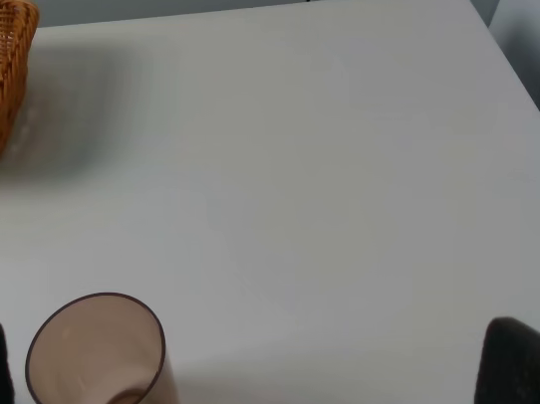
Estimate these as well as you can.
wrist-cam end effector alignment to the brown cup at (x=98, y=366):
Left 7.5 centimetres, then down 15.7 centimetres.
the brown cup at (x=98, y=366) forward offset from the gripper tips along the gripper's pointing direction:
18.7 centimetres.
